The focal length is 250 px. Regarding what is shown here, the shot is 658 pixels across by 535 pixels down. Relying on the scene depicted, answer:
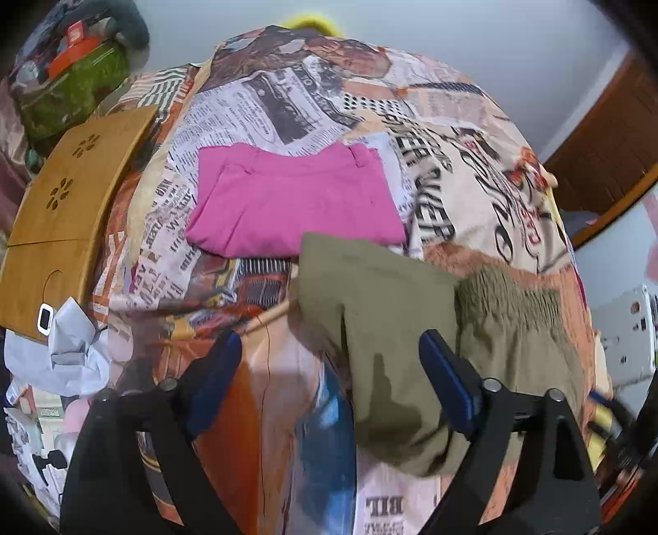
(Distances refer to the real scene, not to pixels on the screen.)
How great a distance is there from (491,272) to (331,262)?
0.477 ft

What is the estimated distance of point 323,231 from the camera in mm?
275

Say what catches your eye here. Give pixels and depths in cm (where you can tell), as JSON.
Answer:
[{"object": "folded pink garment", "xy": [296, 202], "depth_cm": 29.1}, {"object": "wooden board", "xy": [62, 222]}, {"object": "folded olive-green pants", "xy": [395, 329], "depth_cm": 17.9}]

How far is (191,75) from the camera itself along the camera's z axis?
1.640 feet

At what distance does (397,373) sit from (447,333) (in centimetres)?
6.0

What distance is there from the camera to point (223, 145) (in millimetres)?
319

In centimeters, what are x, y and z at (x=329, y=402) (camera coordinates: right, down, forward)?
(-0.1, 10.8, 17.9)

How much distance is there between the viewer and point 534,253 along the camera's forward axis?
0.325 meters

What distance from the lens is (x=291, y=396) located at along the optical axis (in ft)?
0.643

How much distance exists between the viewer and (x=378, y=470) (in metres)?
0.140

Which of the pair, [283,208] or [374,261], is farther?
[283,208]

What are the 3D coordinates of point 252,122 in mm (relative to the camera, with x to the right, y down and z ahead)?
(-124, -227, 344)

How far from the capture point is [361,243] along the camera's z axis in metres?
0.220

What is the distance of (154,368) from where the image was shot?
180 mm

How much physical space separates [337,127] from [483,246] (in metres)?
0.306

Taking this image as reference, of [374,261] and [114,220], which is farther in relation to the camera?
[114,220]

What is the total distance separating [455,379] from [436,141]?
0.372 m

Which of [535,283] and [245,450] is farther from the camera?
[535,283]
